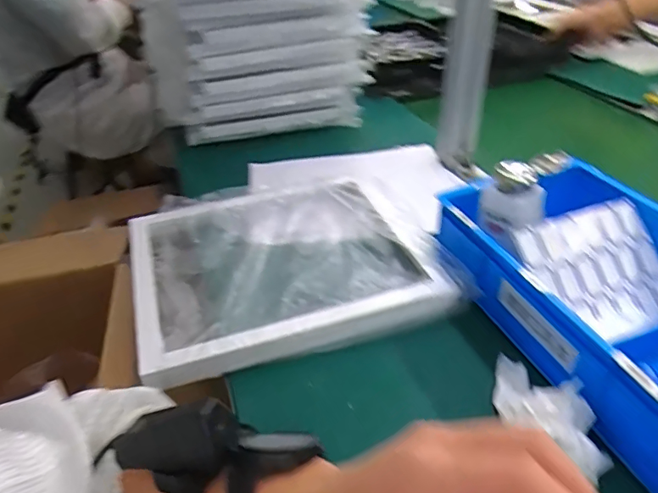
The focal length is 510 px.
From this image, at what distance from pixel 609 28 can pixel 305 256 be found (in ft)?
2.842

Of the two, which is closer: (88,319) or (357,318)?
(357,318)

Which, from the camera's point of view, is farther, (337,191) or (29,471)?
(337,191)

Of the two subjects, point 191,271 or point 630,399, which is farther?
point 191,271

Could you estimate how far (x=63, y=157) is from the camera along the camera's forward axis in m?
2.111

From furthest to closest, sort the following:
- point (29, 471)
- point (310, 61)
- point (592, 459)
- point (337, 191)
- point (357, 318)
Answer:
point (310, 61), point (337, 191), point (357, 318), point (592, 459), point (29, 471)

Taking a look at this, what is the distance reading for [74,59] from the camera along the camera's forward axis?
1.884m

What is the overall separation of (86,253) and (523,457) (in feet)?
3.284

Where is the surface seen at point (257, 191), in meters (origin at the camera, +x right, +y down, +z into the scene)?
(-0.102, -0.079, 0.724)

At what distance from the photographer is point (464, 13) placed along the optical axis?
0.665 meters

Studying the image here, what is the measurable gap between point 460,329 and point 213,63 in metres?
0.585

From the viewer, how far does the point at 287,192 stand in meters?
0.724

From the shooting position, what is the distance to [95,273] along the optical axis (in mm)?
864

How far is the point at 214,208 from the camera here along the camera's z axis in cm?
70.2

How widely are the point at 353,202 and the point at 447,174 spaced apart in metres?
0.196

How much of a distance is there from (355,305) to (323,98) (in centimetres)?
51.6

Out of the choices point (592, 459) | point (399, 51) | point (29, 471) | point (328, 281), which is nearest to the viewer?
point (29, 471)

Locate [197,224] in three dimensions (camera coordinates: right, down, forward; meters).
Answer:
(-0.176, -0.029, 0.679)

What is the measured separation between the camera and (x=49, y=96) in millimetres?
1896

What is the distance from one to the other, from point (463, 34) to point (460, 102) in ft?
0.307

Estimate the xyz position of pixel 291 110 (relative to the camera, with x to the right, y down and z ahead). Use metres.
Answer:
(-0.068, -0.246, 0.916)

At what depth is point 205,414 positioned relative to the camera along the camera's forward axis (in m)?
0.279

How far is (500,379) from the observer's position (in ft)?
1.519
